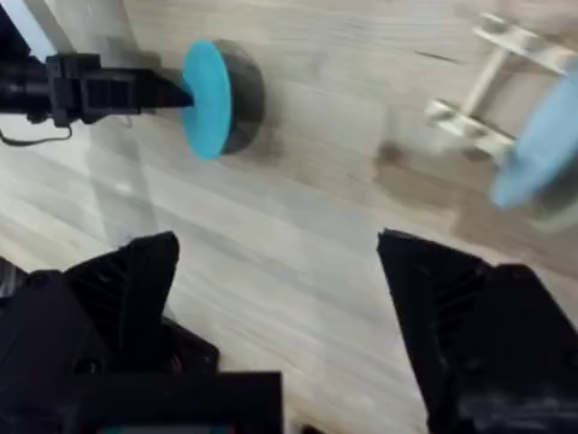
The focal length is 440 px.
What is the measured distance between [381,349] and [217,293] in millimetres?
203

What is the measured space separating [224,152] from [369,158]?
0.16m

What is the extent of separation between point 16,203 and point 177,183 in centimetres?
36.4

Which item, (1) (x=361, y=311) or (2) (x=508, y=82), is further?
(1) (x=361, y=311)

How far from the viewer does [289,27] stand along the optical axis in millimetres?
401

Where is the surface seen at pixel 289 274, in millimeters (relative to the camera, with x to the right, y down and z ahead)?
(0, 61, 470)

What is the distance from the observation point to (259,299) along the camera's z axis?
0.50 metres

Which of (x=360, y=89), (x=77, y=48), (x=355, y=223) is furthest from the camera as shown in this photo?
(x=77, y=48)

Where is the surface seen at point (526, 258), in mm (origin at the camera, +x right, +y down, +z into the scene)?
(187, 33, 354)

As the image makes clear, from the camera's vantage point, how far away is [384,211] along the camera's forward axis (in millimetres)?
401

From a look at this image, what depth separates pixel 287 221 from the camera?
0.46m

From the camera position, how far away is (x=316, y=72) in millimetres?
400

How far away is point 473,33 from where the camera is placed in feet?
1.09

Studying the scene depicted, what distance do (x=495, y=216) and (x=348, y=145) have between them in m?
0.14

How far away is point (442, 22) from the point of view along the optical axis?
34.0 centimetres

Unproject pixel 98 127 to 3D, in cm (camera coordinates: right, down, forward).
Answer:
(-24.7, -11.6, 56.0)

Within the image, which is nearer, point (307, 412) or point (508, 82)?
point (508, 82)

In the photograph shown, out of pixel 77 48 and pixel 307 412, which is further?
pixel 77 48

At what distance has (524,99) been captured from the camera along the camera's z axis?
32.7 cm

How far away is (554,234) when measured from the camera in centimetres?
34.1

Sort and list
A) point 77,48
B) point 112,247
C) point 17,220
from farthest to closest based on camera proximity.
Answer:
1. point 17,220
2. point 112,247
3. point 77,48

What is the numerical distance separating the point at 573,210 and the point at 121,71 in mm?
379

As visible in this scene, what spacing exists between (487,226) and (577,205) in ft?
0.44
